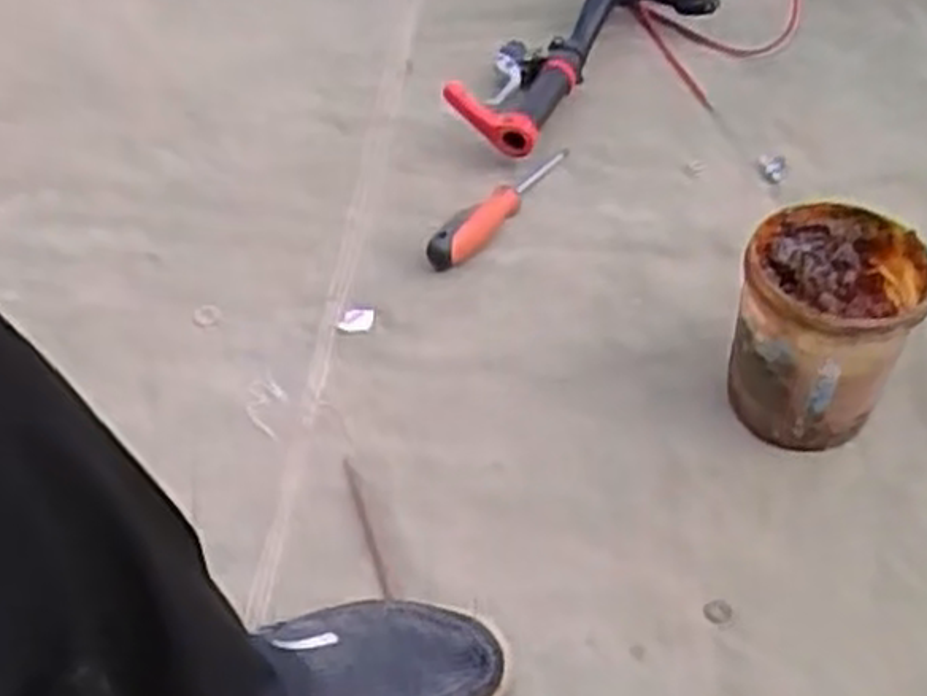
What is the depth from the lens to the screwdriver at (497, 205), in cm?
95.7
